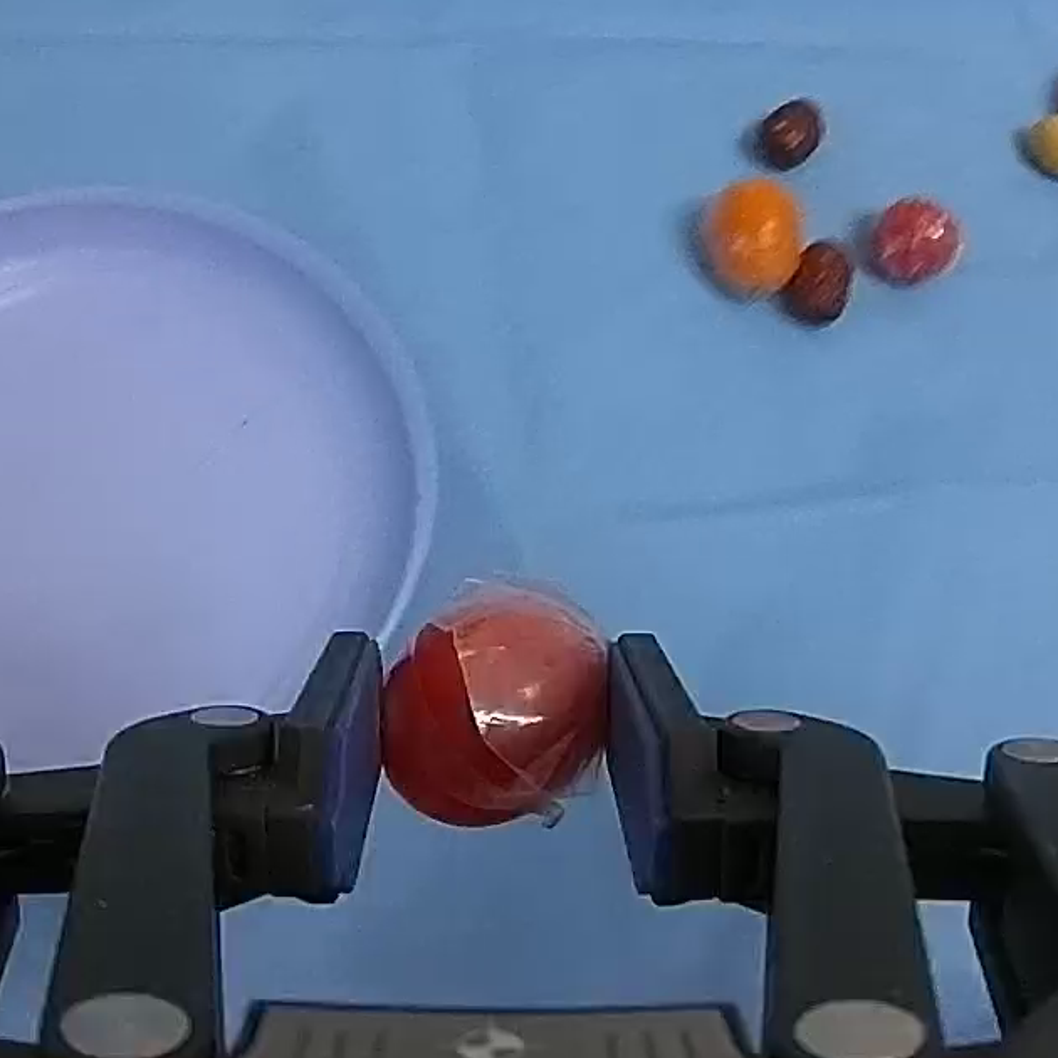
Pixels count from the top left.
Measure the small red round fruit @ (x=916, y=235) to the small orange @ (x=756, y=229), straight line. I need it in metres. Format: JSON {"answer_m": 0.065}
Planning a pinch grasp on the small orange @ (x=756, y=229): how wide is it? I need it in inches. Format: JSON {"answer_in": 1.4}
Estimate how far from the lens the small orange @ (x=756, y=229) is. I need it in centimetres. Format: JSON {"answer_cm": 42.6}
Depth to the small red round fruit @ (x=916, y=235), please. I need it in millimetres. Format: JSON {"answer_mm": 440}
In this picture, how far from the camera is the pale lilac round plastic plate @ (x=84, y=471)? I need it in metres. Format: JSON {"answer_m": 0.352}
